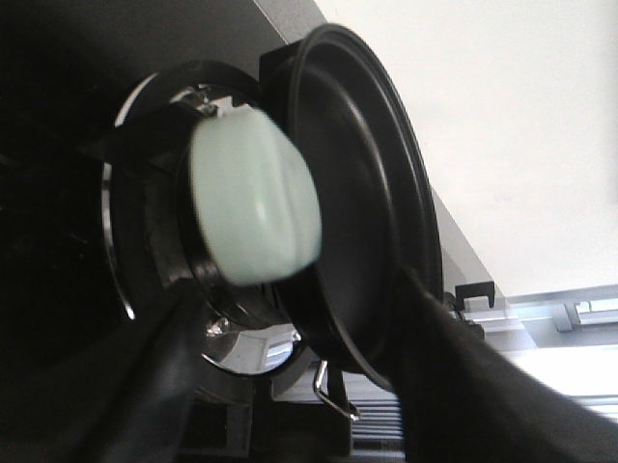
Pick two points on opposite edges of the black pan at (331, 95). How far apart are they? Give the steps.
Physical size ≈ 15.5 cm
Edge pixels: (337, 26), (370, 377)
Size in pixels = √((370 − 337)² + (377 − 26)²) = 353 px
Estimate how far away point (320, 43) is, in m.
0.218
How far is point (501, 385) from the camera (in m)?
0.074
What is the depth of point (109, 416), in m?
0.070
